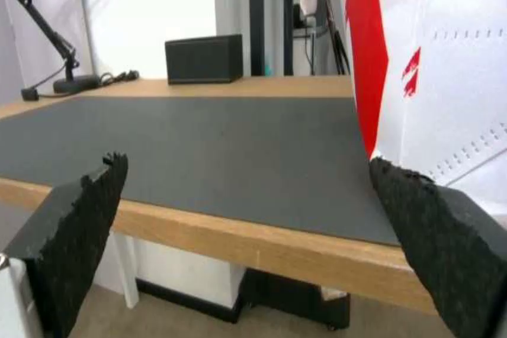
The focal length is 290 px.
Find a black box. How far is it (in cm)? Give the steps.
Position in the image: (202, 60)
Endpoints: (167, 64), (242, 57)
Apparent size = √((242 − 167)² + (64 − 57)²) = 75 px
Real size ≈ 22.5 cm
Distance from the camera = focal length × real size ÷ apparent size = 290 × 22.5 ÷ 75 = 87.0 cm
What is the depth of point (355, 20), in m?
0.234
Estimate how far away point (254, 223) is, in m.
0.253
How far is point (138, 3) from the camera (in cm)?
100.7
